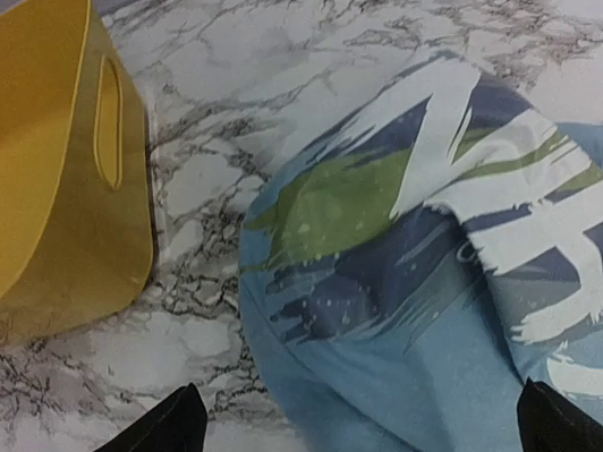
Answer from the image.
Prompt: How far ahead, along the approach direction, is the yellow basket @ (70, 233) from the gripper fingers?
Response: 2.0 inches

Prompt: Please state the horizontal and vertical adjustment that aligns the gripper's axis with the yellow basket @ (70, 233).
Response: left 4.8 inches, then up 1.0 inches

